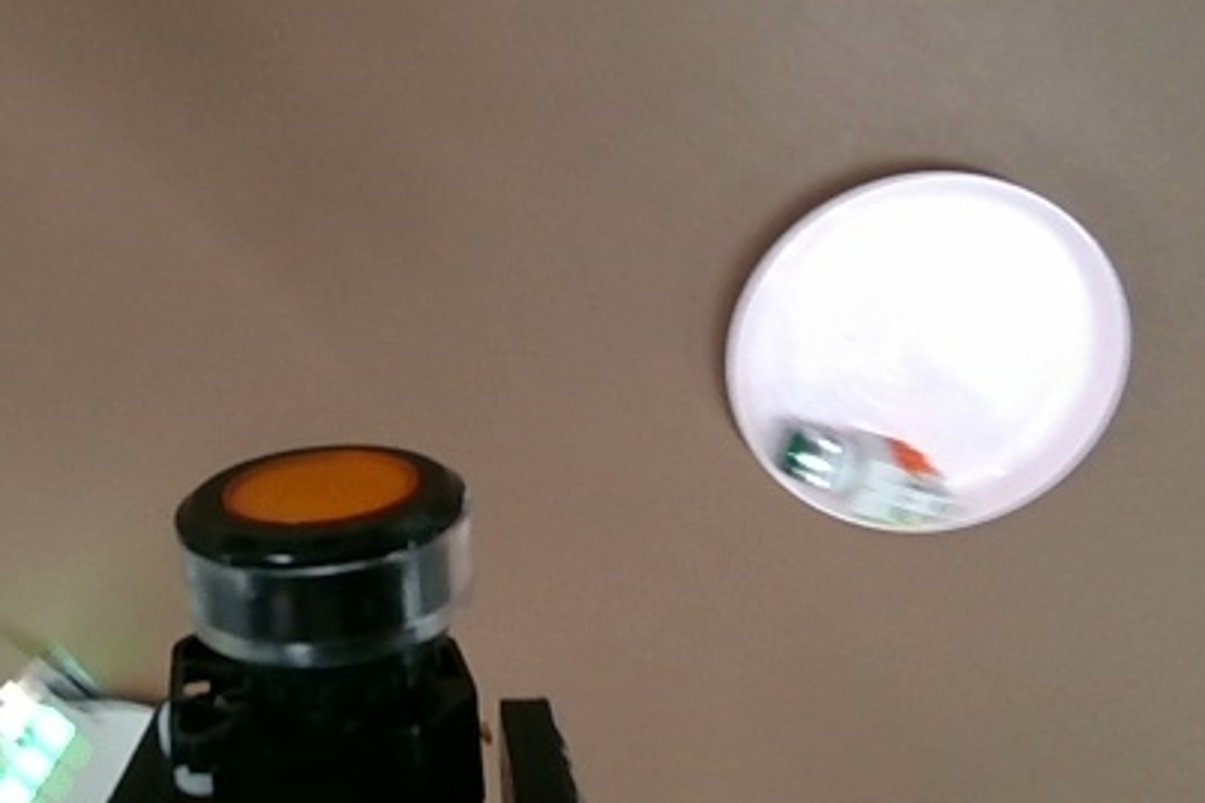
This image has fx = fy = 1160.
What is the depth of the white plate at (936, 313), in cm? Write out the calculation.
Actual span ≈ 18.8 cm
Edges: (729, 352), (1128, 352)
Span in the image = 1128 − 729 = 399 px
Depth = focal length × actual span ÷ span in the image = 1160 × 18.8 ÷ 399 = 54.7 cm
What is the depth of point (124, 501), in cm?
66.4
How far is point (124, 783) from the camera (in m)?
0.135
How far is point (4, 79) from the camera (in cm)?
59.3
